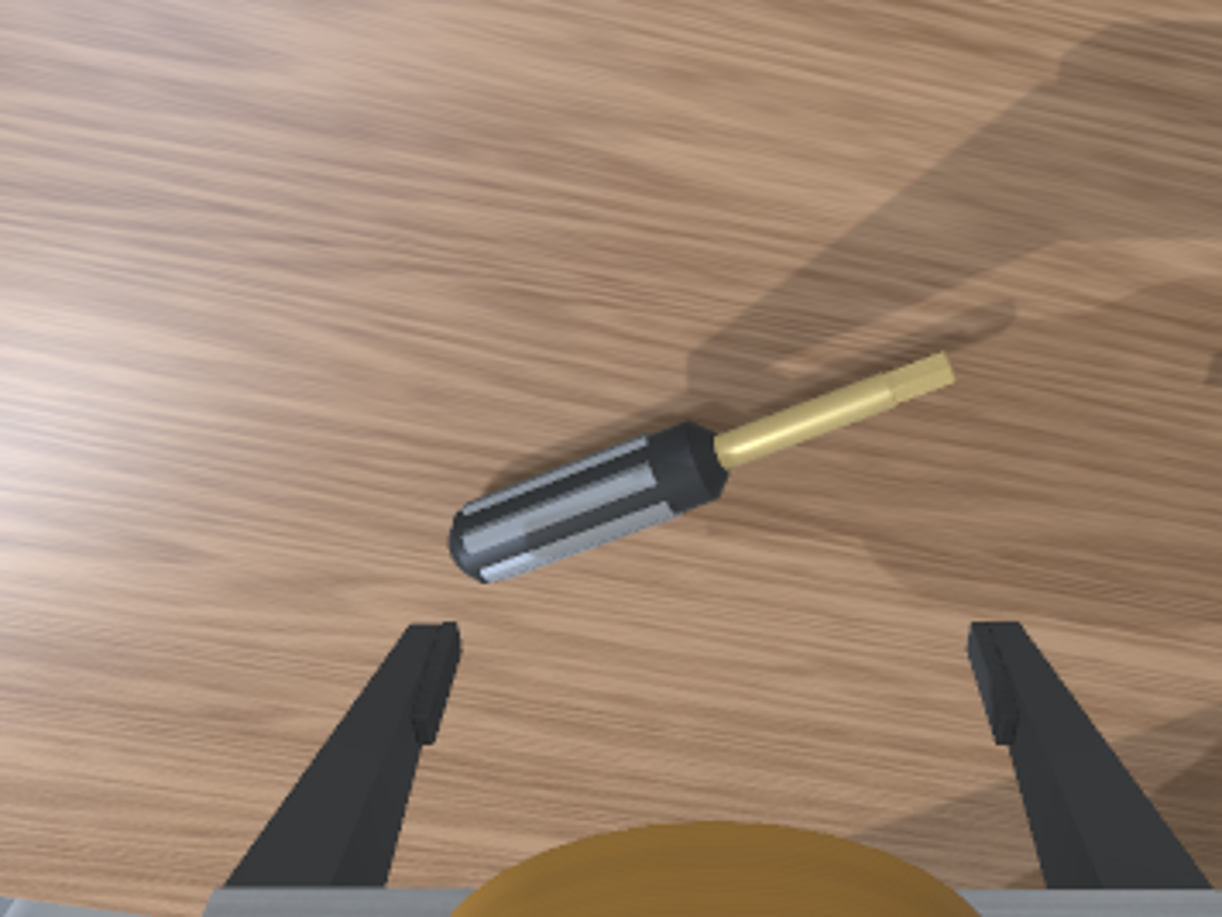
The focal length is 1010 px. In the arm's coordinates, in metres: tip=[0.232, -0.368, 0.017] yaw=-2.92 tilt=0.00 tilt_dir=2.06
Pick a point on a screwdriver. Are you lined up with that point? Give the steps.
Screwdriver: at (653, 479)
Spot straight below the gripper: (712, 491)
Offset right in the image ≈ -0.010 m
Offset up in the image ≈ 0.012 m
Image right, in the arm's axes = (cos(yaw), sin(yaw)) = (cos(-2.92), sin(-2.92)) = (-0.976, -0.220)
Image up, in the arm's axes = (-sin(yaw), cos(yaw)) = (0.220, -0.976)
Move = offset right × image right + offset up × image up = -0.010 × (-0.976, -0.220) + 0.012 × (0.220, -0.976) = (0.012, -0.010) m
Target = tip + move = (0.232, -0.368) + (0.012, -0.010) = (0.244, -0.378) m
Length of the move = √(0.012² + (-0.010)²) = 0.016 m
Lined up (within 0.02 m)? 0.016 < 0.02, so yes
